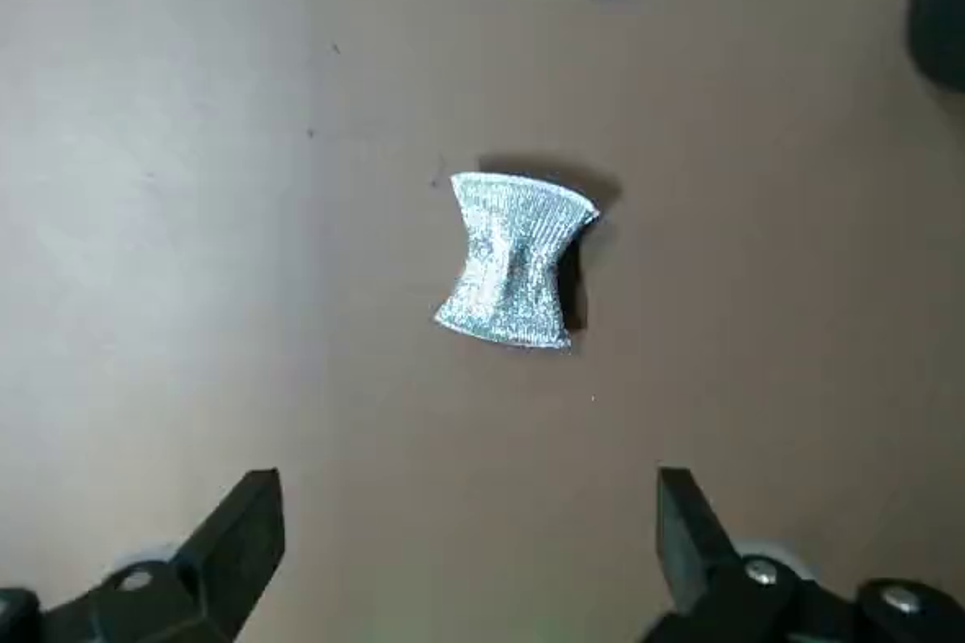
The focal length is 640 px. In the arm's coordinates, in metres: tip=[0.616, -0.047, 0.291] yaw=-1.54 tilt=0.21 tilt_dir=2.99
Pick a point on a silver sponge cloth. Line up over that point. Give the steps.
Silver sponge cloth: pixel (514, 264)
Spot straight below the gripper: (512, 210)
Gap right in the image ≈ 0.002 m
Gap up in the image ≈ -0.037 m
Image right, in the arm's axes = (cos(yaw), sin(yaw)) = (cos(-1.54), sin(-1.54)) = (0.031, -1.000)
Image up, in the arm's axes = (-sin(yaw), cos(yaw)) = (1.000, 0.031)
Move = gap right × image right + gap up × image up = 0.002 × (0.031, -1.000) + (-0.037) × (1.000, 0.031) = (-0.037, -0.003) m
Goal = tip + move = (0.616, -0.047) + (-0.037, -0.003) = (0.579, -0.050) m
Distance to move = √((-0.037)² + (-0.003)²) = 0.037 m
Lined up already (within 0.02 m)? 0.037 ≥ 0.02, so no
